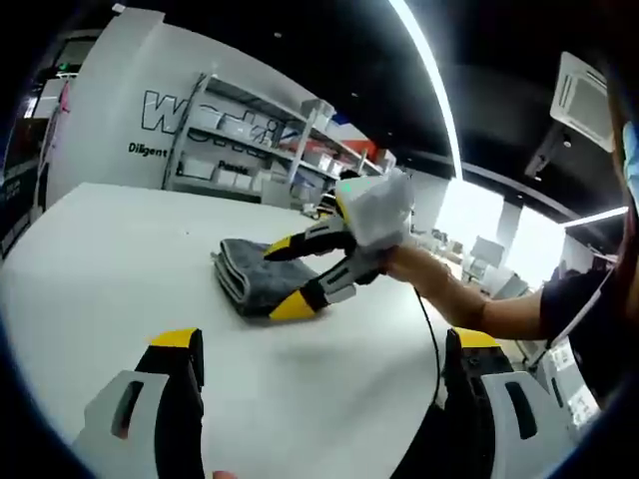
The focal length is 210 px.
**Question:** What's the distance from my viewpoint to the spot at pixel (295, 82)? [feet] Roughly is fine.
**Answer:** 9

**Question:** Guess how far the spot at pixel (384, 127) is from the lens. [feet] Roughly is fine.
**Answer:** 13

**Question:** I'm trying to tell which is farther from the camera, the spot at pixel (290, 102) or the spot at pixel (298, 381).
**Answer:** spot at pixel (290, 102)

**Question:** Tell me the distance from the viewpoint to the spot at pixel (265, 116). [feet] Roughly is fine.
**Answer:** 9

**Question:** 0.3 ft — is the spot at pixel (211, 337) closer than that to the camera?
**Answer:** No.

